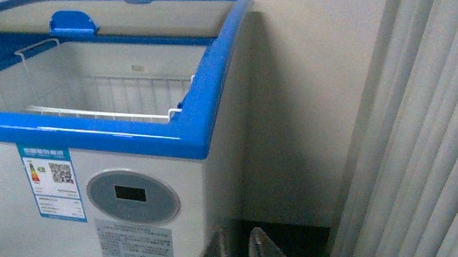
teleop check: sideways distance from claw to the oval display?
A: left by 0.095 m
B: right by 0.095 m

A

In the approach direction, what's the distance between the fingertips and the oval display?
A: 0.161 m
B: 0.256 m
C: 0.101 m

B

